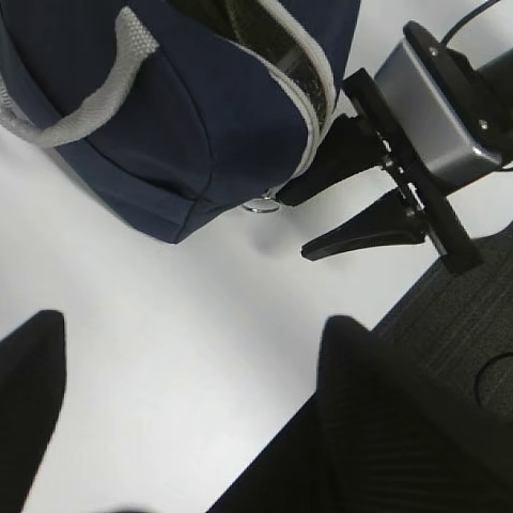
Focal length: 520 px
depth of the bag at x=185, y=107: 209 millimeters
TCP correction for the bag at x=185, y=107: left 5 millimeters and up 46 millimeters
